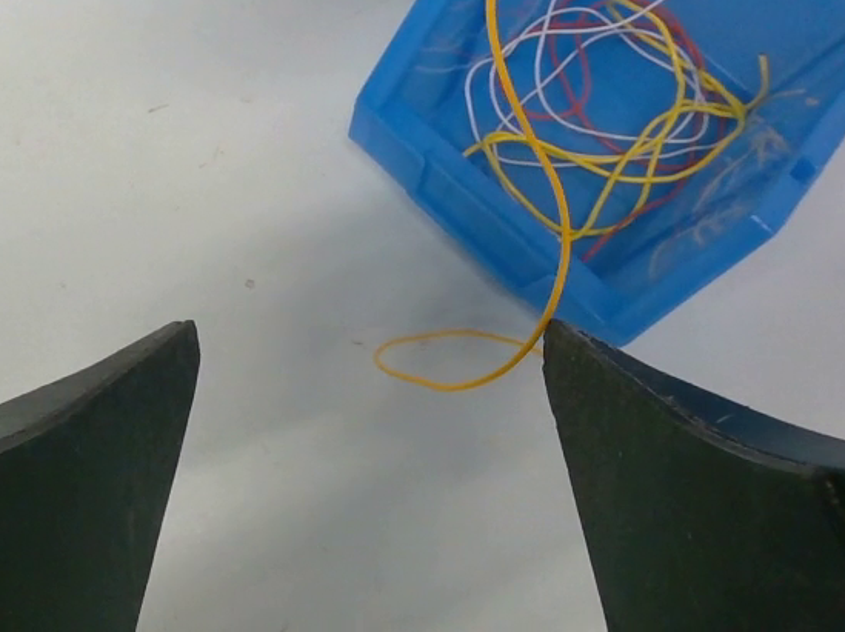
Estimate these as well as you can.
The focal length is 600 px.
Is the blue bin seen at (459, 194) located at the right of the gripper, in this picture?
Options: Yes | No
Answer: Yes
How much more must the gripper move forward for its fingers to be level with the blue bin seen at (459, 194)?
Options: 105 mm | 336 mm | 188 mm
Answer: 105 mm
